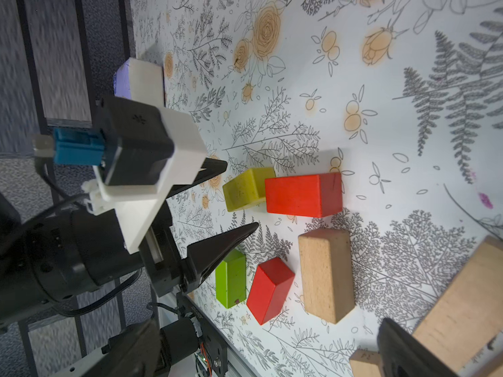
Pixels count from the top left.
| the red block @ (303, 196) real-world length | 6 cm |
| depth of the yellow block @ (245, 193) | 22 cm |
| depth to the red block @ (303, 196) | 17 cm |
